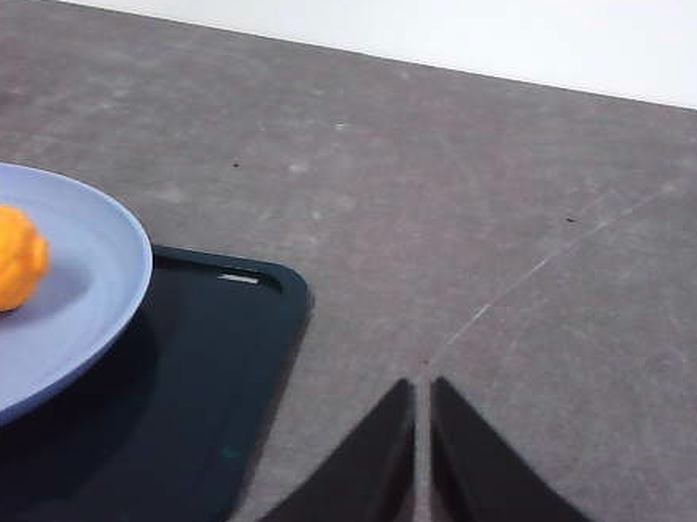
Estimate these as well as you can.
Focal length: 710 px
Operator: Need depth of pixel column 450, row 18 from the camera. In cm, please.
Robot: 67.6 cm.
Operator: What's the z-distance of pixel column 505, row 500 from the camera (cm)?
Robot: It's roughly 8.0 cm from the lens.
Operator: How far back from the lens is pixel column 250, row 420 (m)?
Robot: 0.284 m, roughly.
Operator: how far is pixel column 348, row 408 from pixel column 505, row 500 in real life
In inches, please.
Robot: ~9.0 in
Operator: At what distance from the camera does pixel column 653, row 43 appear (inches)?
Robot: Its depth is about 25.7 in.
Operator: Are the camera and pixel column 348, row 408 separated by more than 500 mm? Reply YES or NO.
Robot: NO.
